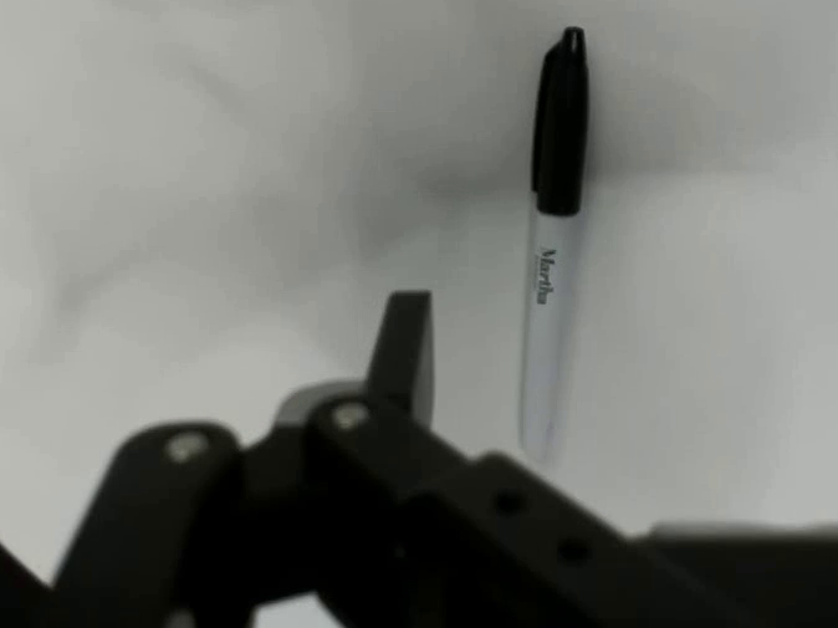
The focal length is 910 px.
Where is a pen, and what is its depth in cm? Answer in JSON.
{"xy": [561, 93], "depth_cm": 26.4}
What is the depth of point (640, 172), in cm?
27.7
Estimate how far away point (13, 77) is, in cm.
28.2
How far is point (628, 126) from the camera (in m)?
0.273
